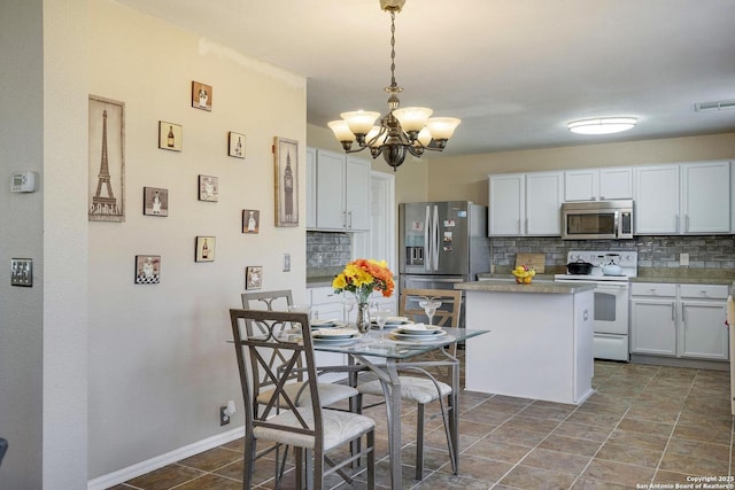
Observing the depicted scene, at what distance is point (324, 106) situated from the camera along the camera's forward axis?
5145 millimetres

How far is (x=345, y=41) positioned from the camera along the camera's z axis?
3576 millimetres

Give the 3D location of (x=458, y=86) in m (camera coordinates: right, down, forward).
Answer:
(0.67, -1.17, 4.52)

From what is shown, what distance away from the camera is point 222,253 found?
3648 mm

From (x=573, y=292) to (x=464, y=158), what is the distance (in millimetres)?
3615

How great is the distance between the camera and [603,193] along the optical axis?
6621mm

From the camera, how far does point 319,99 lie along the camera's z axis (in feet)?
16.1

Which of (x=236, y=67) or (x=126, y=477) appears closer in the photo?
(x=126, y=477)

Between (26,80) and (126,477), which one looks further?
(126,477)

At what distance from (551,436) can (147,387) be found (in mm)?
2406

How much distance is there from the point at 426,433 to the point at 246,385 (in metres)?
1.64

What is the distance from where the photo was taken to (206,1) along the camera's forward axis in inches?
119

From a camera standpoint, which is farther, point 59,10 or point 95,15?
point 95,15

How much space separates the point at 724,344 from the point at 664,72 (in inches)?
119

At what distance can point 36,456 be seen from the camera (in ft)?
7.68

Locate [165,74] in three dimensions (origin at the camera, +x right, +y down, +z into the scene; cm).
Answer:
(-108, -91, 328)

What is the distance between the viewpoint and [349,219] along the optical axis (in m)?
5.77

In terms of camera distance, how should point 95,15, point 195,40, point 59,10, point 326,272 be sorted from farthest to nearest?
point 326,272, point 195,40, point 95,15, point 59,10

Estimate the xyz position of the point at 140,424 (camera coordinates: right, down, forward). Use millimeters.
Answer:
(-1165, 920, 3154)

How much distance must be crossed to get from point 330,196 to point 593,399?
274 cm

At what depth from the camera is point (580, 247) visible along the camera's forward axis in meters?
7.00

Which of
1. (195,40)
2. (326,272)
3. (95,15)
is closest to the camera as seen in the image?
(95,15)

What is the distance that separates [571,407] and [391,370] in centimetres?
237
